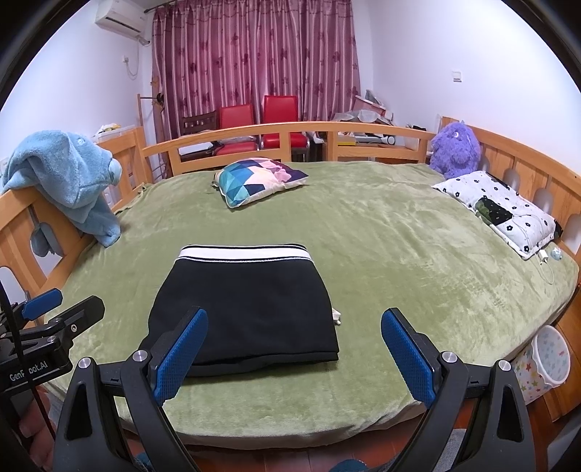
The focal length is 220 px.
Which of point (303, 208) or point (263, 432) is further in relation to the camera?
point (303, 208)

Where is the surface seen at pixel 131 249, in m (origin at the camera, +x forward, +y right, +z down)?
(0.616, -0.555, 0.007)

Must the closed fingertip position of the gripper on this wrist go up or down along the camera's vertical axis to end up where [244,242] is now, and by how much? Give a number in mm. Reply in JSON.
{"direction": "up", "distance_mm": 50}

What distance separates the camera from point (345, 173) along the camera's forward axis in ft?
3.581

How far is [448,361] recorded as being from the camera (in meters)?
0.065

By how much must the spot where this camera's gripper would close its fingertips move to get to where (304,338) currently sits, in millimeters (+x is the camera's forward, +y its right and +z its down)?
(189, 13, 102)

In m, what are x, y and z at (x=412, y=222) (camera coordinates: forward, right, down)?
(0.690, 0.400, -0.086)

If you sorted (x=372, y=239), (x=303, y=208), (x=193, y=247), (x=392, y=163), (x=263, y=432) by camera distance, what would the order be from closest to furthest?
(x=263, y=432), (x=193, y=247), (x=372, y=239), (x=303, y=208), (x=392, y=163)

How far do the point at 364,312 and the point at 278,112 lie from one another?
7.357ft

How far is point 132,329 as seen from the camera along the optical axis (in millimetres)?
362

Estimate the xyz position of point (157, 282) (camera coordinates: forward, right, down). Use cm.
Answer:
(48.6, -35.1, 9.0)

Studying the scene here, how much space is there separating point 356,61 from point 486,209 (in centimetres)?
237.1

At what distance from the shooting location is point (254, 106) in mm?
2063

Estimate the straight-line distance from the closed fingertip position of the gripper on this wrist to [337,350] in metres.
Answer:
0.225

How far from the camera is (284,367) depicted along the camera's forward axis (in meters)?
0.323

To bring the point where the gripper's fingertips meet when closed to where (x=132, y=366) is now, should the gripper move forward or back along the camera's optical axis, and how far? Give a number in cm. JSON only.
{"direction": "back", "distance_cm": 7.0}

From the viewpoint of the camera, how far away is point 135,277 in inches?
19.68

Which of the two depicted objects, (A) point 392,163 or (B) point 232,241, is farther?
(A) point 392,163

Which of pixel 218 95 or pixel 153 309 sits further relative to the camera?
pixel 218 95

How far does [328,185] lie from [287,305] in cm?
71.6

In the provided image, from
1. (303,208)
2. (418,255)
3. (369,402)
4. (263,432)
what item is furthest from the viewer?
(303,208)

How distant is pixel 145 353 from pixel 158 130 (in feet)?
9.723

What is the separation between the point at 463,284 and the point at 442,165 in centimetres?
105.8

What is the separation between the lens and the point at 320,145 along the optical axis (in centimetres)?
199.3

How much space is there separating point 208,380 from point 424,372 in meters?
0.341

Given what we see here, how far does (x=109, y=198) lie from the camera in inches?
34.21

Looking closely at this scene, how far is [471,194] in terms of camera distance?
0.809 metres
